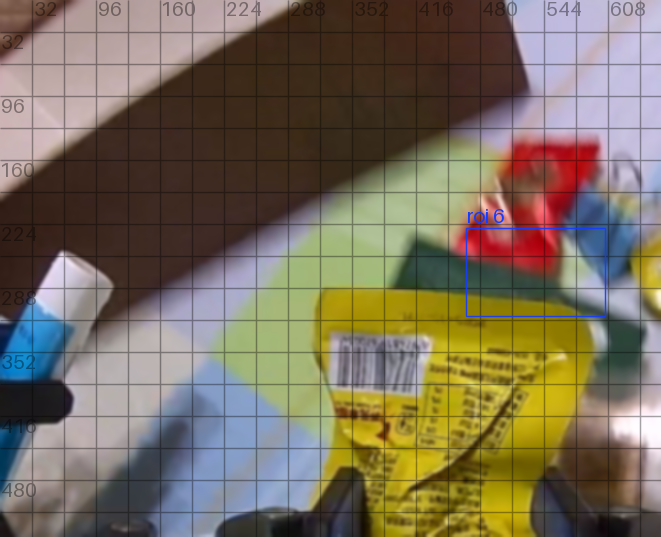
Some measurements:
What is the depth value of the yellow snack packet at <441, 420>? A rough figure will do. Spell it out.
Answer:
One hundred thirty-five millimetres.
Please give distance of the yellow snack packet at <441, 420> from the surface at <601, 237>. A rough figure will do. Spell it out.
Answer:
One hundred seventy-seven millimetres.
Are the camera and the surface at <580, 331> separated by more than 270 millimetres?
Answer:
No.
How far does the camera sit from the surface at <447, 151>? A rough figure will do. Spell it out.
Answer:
Three hundred fifty-six millimetres.
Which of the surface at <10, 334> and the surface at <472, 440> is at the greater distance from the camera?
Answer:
The surface at <10, 334>.
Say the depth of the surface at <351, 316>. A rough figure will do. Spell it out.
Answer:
One hundred forty-nine millimetres.
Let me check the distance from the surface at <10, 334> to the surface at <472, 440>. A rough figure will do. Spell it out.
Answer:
Two hundred seventeen millimetres.
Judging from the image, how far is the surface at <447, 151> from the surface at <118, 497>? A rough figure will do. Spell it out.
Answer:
Two hundred sixty millimetres.
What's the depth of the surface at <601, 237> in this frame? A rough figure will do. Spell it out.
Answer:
Two hundred seventy-six millimetres.
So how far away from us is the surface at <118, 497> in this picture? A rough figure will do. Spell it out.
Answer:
Three hundred thirty-five millimetres.
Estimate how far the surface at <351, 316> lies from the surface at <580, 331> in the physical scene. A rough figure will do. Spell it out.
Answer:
Fifty-one millimetres.
